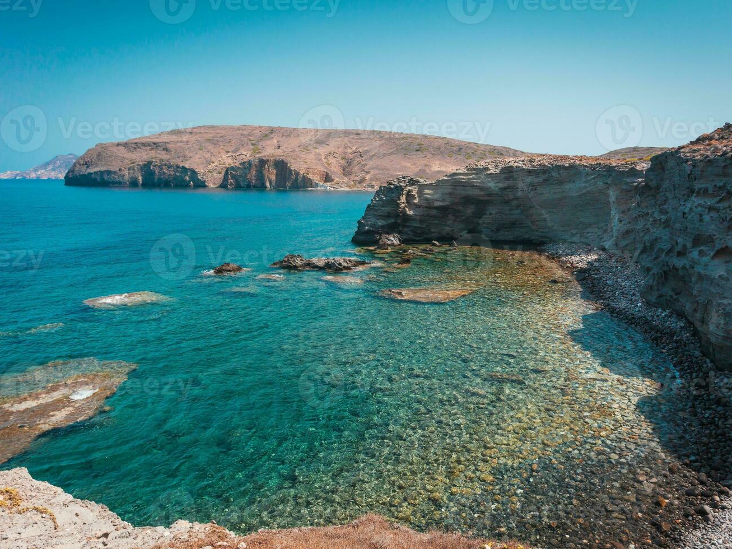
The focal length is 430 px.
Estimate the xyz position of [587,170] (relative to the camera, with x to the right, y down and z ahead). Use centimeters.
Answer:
(2550, -1204, 4989)

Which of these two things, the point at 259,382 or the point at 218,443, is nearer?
the point at 218,443

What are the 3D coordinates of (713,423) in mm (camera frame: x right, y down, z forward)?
(14004, 5991, 17491)

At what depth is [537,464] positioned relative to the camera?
1592cm

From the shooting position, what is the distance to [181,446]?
57.5 feet

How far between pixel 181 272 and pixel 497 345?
118ft

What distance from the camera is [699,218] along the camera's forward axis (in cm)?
2420

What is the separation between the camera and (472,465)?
16.0m

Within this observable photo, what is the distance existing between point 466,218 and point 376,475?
48.8 m

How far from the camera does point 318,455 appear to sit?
16881mm

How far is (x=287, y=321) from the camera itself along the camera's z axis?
31.9 metres

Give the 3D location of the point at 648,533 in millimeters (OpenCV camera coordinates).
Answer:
(8306, 7609, 12756)

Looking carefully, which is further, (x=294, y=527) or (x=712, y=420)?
(x=712, y=420)

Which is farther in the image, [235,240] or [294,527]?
[235,240]

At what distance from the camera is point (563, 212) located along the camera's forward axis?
53.0 metres

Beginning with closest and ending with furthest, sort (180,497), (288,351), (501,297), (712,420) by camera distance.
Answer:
(180,497)
(712,420)
(288,351)
(501,297)

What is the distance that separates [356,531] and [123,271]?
45.4 m

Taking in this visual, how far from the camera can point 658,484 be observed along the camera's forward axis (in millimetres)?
14685

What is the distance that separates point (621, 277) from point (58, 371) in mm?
41986

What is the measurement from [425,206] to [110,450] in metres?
49.9

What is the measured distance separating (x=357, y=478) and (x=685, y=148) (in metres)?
29.8

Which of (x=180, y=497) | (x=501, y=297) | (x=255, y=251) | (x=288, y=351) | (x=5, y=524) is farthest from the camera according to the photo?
(x=255, y=251)

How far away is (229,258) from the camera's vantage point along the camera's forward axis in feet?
182
